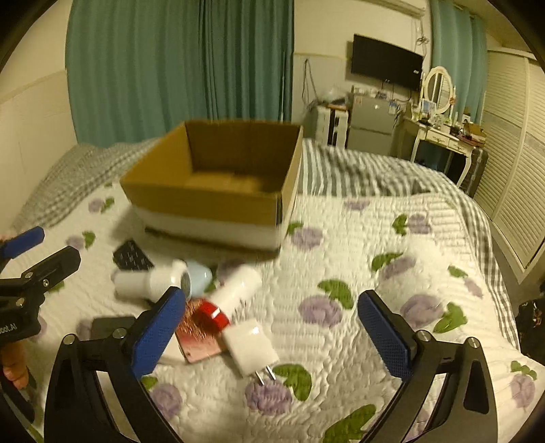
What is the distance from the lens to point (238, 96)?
1.92 m

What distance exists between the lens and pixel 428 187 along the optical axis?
317mm

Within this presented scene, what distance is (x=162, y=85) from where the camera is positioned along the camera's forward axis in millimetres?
1209

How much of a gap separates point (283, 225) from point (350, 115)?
1699 millimetres

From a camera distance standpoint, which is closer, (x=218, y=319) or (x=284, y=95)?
(x=218, y=319)

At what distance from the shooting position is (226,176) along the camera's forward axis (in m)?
0.40

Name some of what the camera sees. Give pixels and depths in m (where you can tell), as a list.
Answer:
- wall TV (387, 65): 1.315 m
- pink card (197, 344): 0.187 m
- red cap (212, 316): 0.183 m
- empty cardboard box (204, 204): 0.220 m
- flowered white quilt (392, 273): 0.226 m
- louvred wardrobe (518, 164)

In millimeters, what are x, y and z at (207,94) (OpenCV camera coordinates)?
(-707, -1468, 1875)

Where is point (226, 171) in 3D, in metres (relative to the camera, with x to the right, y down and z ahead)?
(-0.092, -0.115, 0.404)

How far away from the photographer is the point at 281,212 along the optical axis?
215mm

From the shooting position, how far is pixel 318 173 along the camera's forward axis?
0.42 m

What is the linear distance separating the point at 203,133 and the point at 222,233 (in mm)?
216

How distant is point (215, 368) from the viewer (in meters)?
0.17

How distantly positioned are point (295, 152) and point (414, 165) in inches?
17.19

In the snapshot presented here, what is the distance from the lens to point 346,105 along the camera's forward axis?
1.47 m

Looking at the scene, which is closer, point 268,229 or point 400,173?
point 268,229

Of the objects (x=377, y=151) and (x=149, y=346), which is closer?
(x=149, y=346)

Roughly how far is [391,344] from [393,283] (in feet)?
0.56
